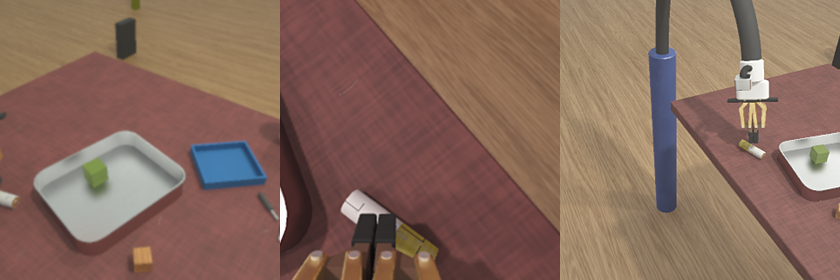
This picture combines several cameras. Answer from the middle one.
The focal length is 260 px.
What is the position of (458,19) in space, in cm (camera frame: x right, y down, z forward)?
(14.1, -45.3, 97.3)

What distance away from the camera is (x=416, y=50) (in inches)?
38.02

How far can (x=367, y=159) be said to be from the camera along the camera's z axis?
185mm

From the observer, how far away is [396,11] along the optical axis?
1.001m

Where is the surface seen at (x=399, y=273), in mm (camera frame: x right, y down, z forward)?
(-8, 52, 102)

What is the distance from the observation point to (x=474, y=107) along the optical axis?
91.2 centimetres

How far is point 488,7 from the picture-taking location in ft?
3.185

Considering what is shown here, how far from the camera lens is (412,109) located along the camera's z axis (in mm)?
189

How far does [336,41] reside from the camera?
204 mm

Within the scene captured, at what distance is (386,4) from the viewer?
3.316ft

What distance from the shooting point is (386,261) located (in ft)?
0.328

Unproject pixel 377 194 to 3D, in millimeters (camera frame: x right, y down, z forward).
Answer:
(-31, 39, 181)
